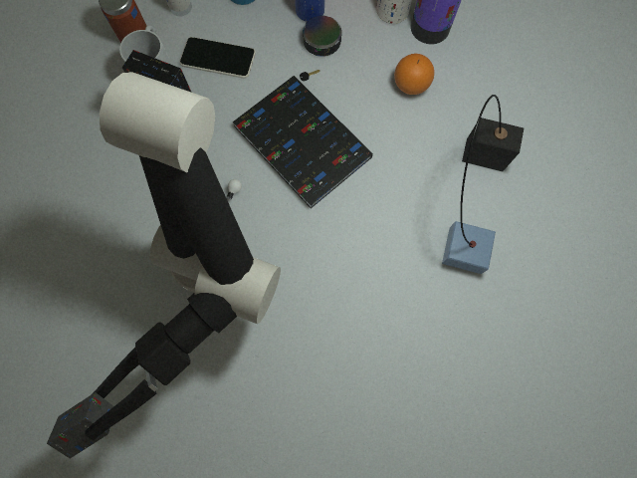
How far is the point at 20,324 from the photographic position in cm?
89.4

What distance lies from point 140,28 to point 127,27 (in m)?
0.033

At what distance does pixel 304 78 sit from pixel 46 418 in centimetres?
82.8

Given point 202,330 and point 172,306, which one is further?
point 172,306

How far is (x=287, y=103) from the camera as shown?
100.1 cm

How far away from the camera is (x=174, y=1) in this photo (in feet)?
3.418

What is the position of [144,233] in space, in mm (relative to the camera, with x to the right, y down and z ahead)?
(-343, -11, 943)

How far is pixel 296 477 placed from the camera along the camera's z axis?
82.1cm

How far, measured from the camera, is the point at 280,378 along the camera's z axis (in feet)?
2.841

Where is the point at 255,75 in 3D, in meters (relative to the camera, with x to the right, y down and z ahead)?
(-0.138, -0.357, 1.042)

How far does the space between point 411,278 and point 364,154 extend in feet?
0.870

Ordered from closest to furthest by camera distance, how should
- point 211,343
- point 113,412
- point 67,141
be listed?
point 113,412
point 211,343
point 67,141

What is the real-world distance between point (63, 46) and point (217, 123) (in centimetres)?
40.5

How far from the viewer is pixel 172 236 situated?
727 millimetres

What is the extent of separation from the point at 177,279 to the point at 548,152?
2.581 ft

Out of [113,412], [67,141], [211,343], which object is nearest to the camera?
[113,412]

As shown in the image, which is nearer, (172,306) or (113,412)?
(113,412)

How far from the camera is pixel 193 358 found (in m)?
0.876

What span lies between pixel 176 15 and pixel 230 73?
8.04 inches

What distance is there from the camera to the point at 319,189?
0.947 metres

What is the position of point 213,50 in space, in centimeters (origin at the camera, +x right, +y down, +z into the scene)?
(-23.1, -41.5, 105.0)

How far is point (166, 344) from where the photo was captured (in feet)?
2.162
